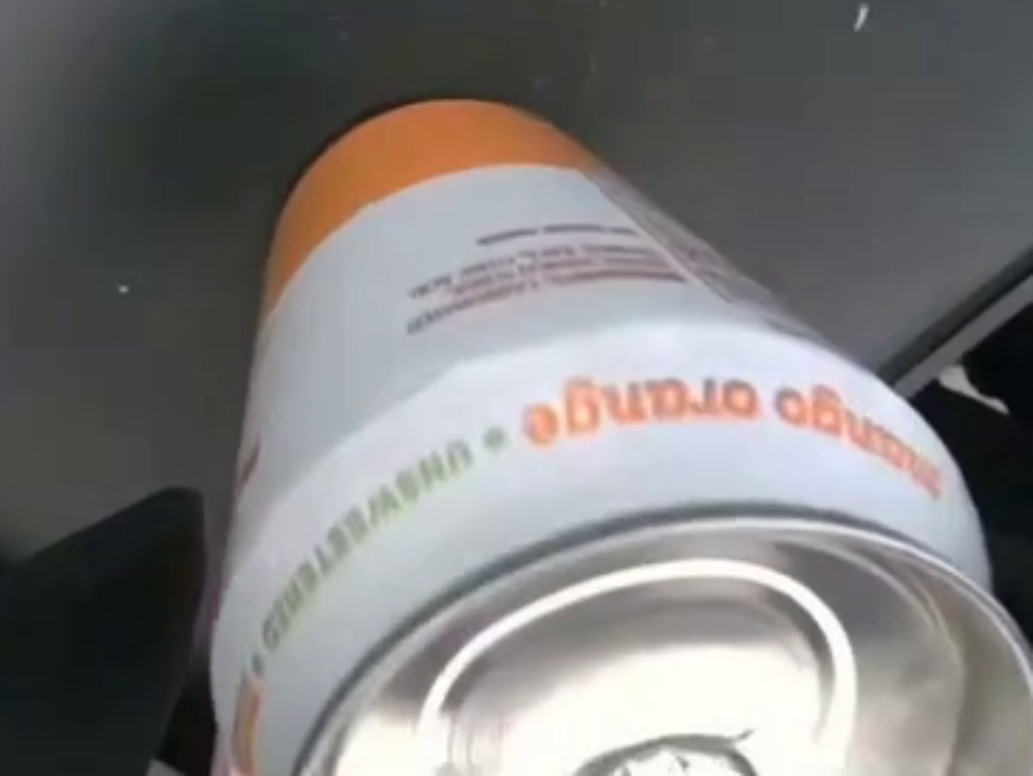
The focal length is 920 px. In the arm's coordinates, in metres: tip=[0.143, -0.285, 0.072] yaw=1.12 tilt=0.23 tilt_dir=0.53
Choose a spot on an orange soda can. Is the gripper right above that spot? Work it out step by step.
Orange soda can: pixel (604, 414)
Spot straight below the gripper: (511, 531)
Gap right in the picture: about -0.001 m
Gap up in the picture: about 0.032 m
Picture right, in the arm's axes = (cos(yaw), sin(yaw)) = (cos(1.12), sin(1.12)) = (0.436, 0.900)
Picture up, in the arm's axes = (-sin(yaw), cos(yaw)) = (-0.900, 0.436)
Move = gap right * picture right + gap up * picture up = -0.001 * (0.436, 0.900) + 0.032 * (-0.900, 0.436) = (-0.029, 0.013) m
Goal = tip + move = (0.143, -0.285) + (-0.029, 0.013) = (0.114, -0.272) m
Distance to move = sqrt((-0.029)^2 + 0.013^2) = 0.032 m
Lined up (within 0.02 m)? 0.032 >= 0.02, so no
